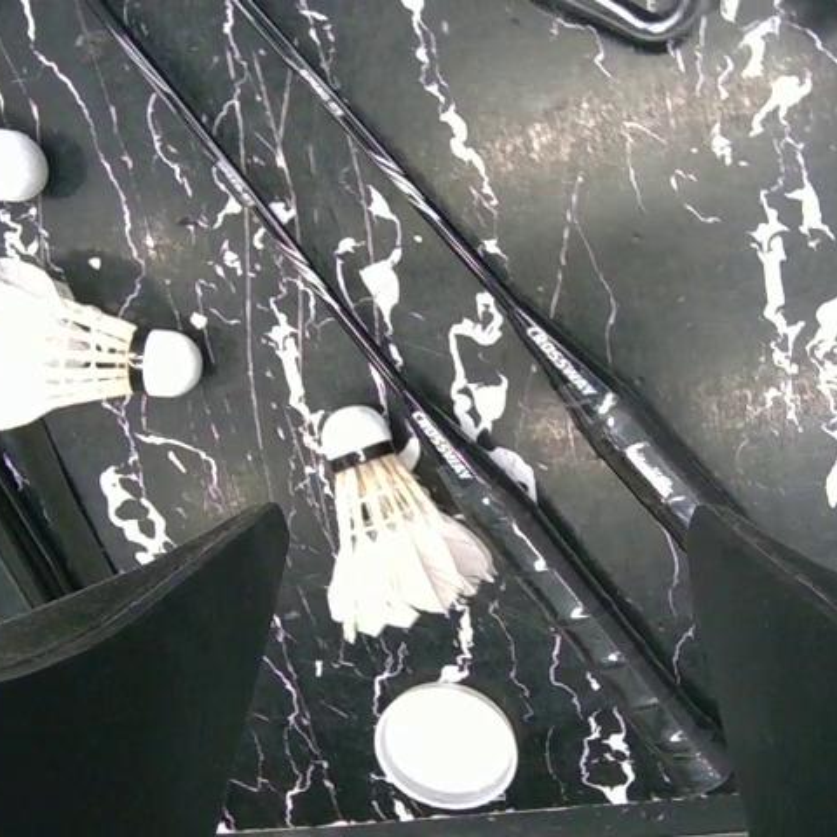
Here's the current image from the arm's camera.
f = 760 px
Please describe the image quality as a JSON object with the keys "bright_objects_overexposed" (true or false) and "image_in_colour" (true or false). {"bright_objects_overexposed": true, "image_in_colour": true}
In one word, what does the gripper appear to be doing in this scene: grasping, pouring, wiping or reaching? Reaching
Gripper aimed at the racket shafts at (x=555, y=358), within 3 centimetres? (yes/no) no
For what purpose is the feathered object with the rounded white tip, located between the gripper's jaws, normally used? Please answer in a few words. Being hit in badminton
